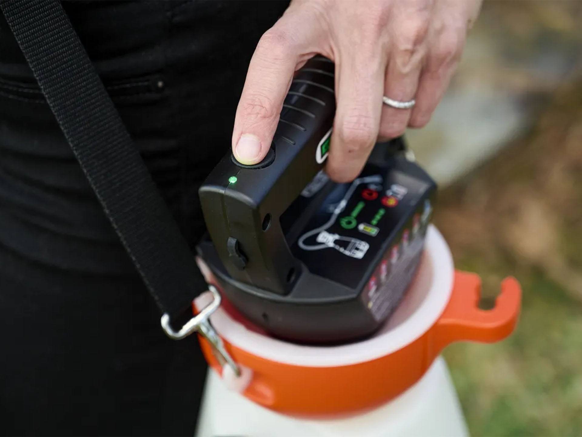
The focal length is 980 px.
Which sits further from the lens, the black power button or the orange plastic hook?
the orange plastic hook
Work out how far the black power button at (258,165) is from the orange plastic hook at (476,317). A rough figure will do.
approximately 6 in
Confirm or deny: the black plastic housing is wider than 3 in. True or false?
true
